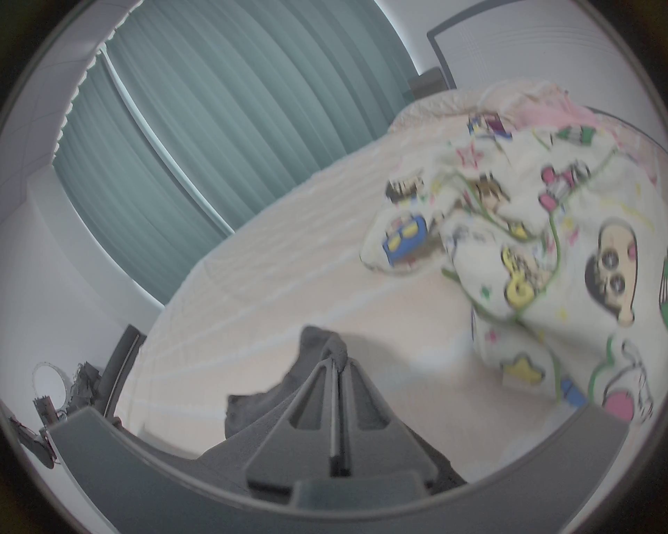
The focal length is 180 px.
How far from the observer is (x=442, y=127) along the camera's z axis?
39.5 cm

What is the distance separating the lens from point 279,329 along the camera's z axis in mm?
201

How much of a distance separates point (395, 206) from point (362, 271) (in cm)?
7.7

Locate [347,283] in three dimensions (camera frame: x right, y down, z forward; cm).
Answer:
(1.5, 1.8, 19.6)

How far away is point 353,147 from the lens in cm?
110.2

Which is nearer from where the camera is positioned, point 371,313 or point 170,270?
point 371,313

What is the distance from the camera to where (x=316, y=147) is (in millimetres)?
1070

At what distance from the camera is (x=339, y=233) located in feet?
0.93

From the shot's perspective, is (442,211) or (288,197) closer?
(442,211)

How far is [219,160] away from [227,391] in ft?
4.55

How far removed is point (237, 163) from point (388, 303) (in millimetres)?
1362

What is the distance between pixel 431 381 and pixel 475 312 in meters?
0.05

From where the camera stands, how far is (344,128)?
3.323 ft

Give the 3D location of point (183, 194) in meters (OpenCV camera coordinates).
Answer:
(-1.162, -0.558, 1.081)

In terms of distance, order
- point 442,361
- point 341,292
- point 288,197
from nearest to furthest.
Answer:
point 442,361, point 341,292, point 288,197

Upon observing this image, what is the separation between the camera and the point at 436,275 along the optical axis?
143mm

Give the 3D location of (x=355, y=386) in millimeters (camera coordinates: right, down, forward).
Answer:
(9, 51, 68)

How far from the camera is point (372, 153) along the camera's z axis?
0.58m

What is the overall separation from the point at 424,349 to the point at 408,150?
0.48 metres

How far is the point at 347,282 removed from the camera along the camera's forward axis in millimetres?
197

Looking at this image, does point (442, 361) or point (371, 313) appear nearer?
point (442, 361)

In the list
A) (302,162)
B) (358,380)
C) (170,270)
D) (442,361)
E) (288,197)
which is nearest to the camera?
(358,380)

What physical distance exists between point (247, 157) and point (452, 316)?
4.524ft
